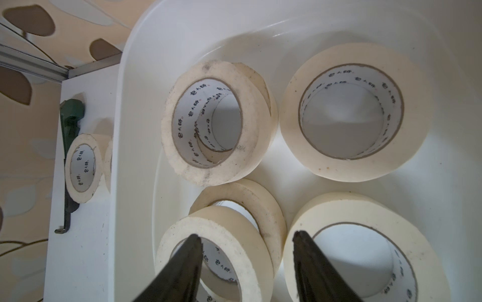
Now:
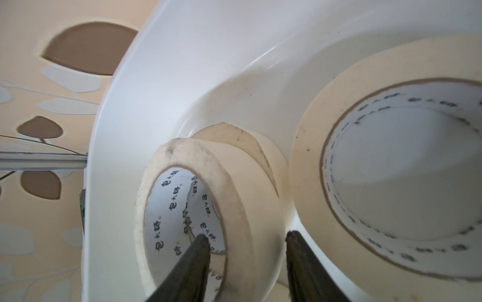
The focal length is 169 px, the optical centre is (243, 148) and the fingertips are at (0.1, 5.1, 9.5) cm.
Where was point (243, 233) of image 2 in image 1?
[255, 118]
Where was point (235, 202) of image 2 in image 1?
[253, 102]
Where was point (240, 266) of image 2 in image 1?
[248, 136]
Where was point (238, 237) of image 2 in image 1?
[250, 120]
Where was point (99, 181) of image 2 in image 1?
[131, 80]
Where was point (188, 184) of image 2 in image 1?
[203, 102]
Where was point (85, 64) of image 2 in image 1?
out of view
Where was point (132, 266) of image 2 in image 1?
[154, 147]
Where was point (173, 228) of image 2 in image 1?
[188, 129]
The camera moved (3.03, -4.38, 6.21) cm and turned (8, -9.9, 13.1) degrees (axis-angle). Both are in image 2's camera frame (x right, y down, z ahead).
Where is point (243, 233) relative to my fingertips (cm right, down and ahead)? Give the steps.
Match in image 1: (255, 118)
Lens distortion: small, but non-square pixels can throw off triangulation
Depth by eye ≈ 7.8 cm
Right of the camera ≈ 0.0 cm
Down from the camera ≈ 3.6 cm
From the fingertips = (right, down, depth) − fingertips = (0.0, 3.6, 7.8) − (0.1, 5.1, 9.5) = (-0.1, -1.5, -1.7) cm
Between the fingers? no
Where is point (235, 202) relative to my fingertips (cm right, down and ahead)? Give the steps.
Match in image 1: (253, 102)
Lens distortion: small, but non-square pixels can throw off triangulation
Depth by eye ≈ 8.0 cm
Right of the camera ≈ -0.4 cm
Down from the camera ≈ 2.4 cm
From the fingertips = (right, down, depth) − fingertips = (-0.4, 2.4, 8.0) − (0.1, 5.1, 9.5) = (-0.5, -2.7, -1.5) cm
Between the fingers? no
